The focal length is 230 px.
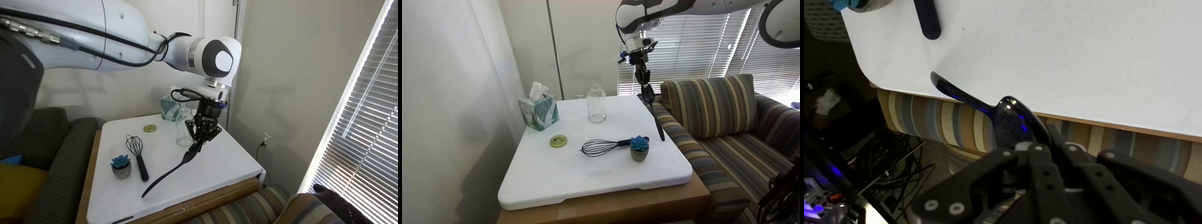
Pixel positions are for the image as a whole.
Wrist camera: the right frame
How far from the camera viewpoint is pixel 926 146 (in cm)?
71.1

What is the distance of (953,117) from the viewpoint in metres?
0.435

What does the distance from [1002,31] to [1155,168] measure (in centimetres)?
21.8

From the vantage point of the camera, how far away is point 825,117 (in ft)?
4.853

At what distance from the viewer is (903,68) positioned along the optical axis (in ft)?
1.151

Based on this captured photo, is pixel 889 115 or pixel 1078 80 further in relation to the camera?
pixel 889 115

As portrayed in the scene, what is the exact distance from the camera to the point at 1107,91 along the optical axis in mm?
267

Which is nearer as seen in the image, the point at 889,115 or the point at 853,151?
the point at 889,115

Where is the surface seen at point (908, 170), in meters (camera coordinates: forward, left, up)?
(0.641, 0.266, -0.161)

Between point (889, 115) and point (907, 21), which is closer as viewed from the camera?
point (907, 21)

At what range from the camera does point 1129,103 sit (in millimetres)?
265

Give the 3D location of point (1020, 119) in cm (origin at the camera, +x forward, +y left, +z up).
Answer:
(16.7, -1.3, -0.4)

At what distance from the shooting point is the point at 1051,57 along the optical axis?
26.9 cm

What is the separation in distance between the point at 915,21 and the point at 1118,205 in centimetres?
31.7

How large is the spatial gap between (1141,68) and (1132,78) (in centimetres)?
1.3

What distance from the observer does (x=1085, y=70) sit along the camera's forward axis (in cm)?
26.3

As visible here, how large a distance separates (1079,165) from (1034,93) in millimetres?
198
